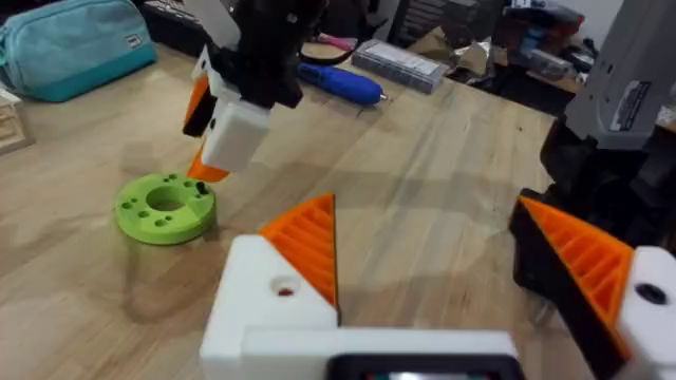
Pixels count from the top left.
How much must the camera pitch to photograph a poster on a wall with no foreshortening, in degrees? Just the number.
36

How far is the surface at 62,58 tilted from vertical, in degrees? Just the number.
26

